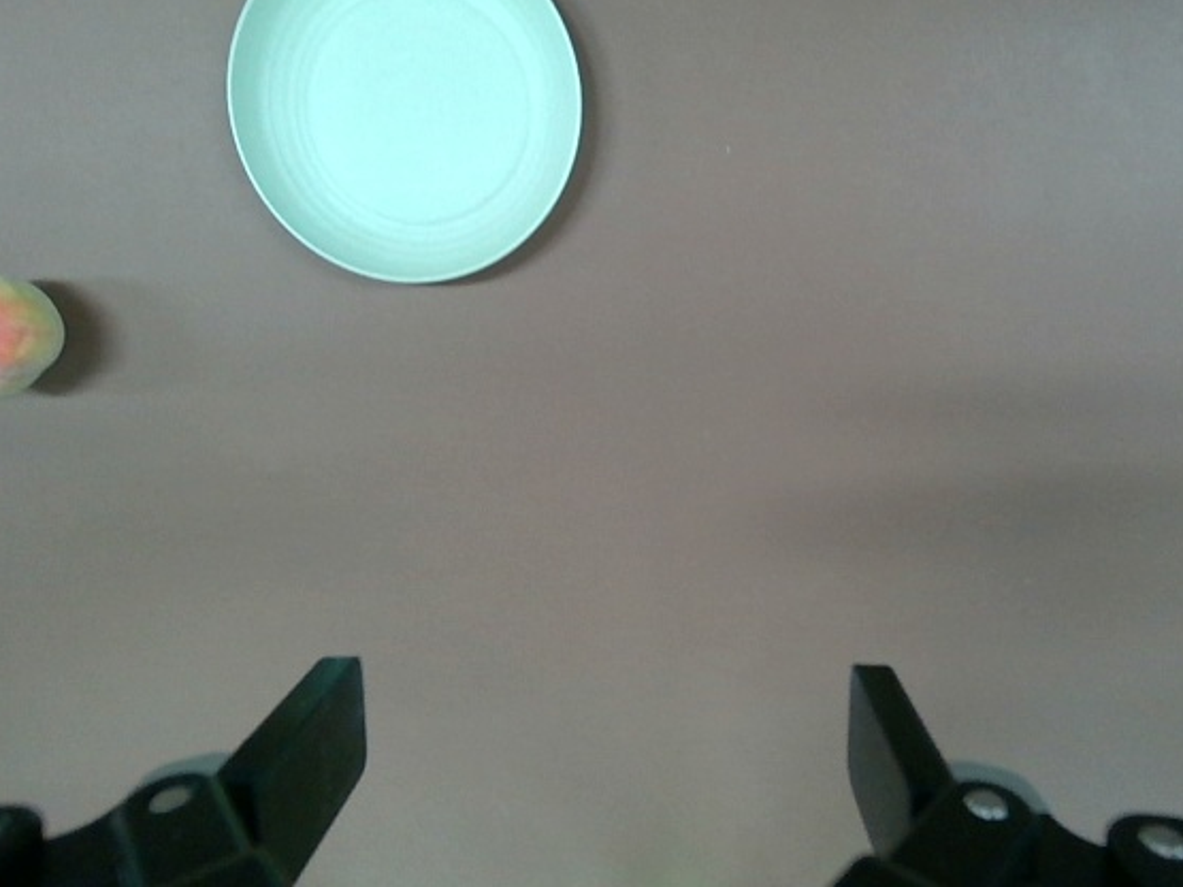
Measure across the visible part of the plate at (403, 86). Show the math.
True span: about 22.5 cm
Opposite edges: (229, 97), (580, 97)
Apparent span = 580 - 229 = 351 px
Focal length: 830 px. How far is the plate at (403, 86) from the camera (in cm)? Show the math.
Depth = focal length * true span / apparent span = 830 * 22.5 / 351 = 53.2 cm
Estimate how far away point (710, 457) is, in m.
0.59
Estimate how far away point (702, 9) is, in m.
0.53
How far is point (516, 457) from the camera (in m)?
0.59
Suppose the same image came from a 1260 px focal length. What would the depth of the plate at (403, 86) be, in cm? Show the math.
Depth = focal length * true span / apparent span = 1260 * 22.5 / 351 = 80.8 cm
